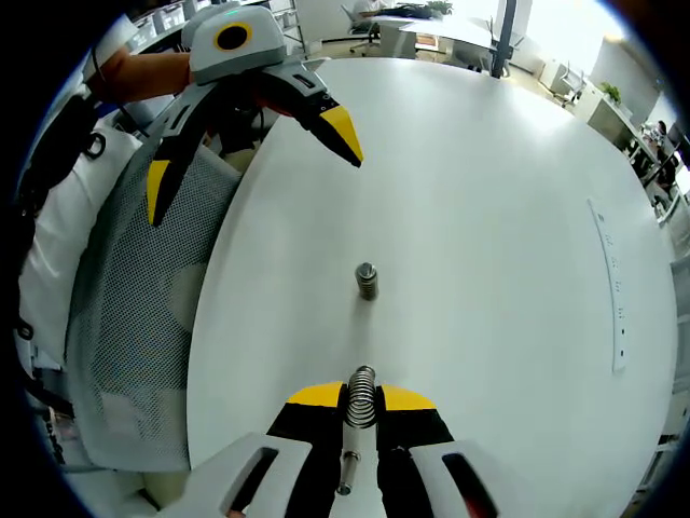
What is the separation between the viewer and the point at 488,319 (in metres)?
0.19

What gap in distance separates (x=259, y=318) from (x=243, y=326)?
2.1 centimetres

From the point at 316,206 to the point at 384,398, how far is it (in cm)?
21.3

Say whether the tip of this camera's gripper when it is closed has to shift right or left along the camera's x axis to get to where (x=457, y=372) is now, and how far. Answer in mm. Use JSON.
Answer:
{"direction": "right", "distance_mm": 90}

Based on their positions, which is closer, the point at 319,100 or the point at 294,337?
the point at 319,100

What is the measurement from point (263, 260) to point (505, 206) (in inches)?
11.53

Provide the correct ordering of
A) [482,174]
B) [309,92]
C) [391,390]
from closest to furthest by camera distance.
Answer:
1. [391,390]
2. [309,92]
3. [482,174]

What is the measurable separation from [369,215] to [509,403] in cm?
24.8

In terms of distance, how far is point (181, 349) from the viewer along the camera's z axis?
219 mm

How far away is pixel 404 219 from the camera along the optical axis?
0.766 ft

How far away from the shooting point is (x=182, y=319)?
226 mm

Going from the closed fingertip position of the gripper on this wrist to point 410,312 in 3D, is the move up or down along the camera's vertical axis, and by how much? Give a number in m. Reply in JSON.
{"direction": "up", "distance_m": 0.029}

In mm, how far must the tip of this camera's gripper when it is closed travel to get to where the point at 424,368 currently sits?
87

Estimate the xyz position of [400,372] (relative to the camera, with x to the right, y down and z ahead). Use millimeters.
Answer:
(40, 85, 188)

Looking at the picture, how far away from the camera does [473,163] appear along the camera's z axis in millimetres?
254

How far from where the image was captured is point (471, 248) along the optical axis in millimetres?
217

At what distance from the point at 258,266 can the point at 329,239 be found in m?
0.08

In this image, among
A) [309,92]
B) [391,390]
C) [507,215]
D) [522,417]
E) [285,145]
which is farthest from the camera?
[285,145]

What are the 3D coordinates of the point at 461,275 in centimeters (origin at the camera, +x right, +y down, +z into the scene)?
(10.6, -0.1, 21.0)

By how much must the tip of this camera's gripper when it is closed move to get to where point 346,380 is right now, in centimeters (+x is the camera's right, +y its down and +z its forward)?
(-1.2, 3.1, 6.4)

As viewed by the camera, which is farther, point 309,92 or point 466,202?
point 466,202

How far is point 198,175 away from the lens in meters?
0.23

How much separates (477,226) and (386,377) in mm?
185

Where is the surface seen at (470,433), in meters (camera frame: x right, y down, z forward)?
(0.111, 0.150, 0.161)

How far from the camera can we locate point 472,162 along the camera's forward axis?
0.26 m

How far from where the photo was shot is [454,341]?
0.628ft
